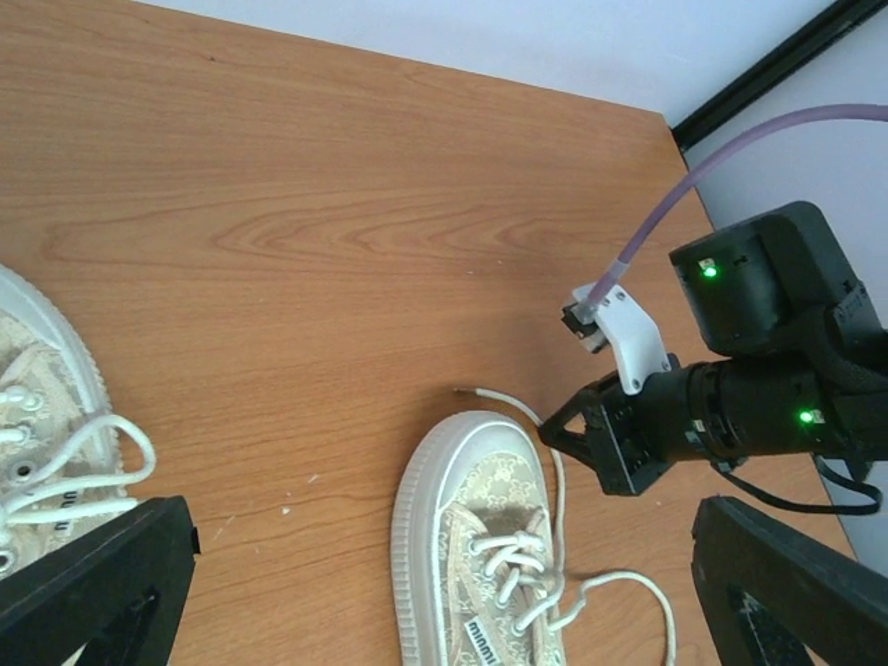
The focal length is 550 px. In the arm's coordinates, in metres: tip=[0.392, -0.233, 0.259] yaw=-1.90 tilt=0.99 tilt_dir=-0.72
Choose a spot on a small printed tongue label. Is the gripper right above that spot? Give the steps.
Small printed tongue label: pixel (476, 630)
Going straight down, the gripper lands at: (214, 574)
Gap right in the picture ≈ 0.129 m
Gap up in the picture ≈ -0.027 m
Picture right, in the arm's axes = (cos(yaw), sin(yaw)) = (cos(-1.90), sin(-1.90)) = (-0.323, -0.946)
Picture up, in the arm's axes = (-sin(yaw), cos(yaw)) = (0.946, -0.323)
Move = gap right × picture right + gap up × picture up = 0.129 × (-0.323, -0.946) + (-0.027) × (0.946, -0.323) = (-0.067, -0.113) m
New position = tip + move = (0.392, -0.233) + (-0.067, -0.113) = (0.325, -0.346) m
Distance to move = √((-0.067)² + (-0.113)²) = 0.131 m
Lined up (within 0.02 m)? 0.131 ≥ 0.02, so no
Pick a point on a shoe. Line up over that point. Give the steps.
Shoe: pixel (63, 477)
Going straight down, the gripper lands at: (214, 574)
Gap right in the picture ≈ -0.075 m
Gap up in the picture ≈ 0.035 m
Picture right, in the arm's axes = (cos(yaw), sin(yaw)) = (cos(-1.90), sin(-1.90)) = (-0.323, -0.946)
Picture up, in the arm's axes = (-sin(yaw), cos(yaw)) = (0.946, -0.323)
Move = gap right × picture right + gap up × picture up = -0.075 × (-0.323, -0.946) + 0.035 × (0.946, -0.323) = (0.057, 0.060) m
New position = tip + move = (0.392, -0.233) + (0.057, 0.060) = (0.449, -0.173) m
Distance to move = √(0.057² + 0.060²) = 0.083 m
Lined up before the move (within 0.02 m)? 0.083 ≥ 0.02, so no
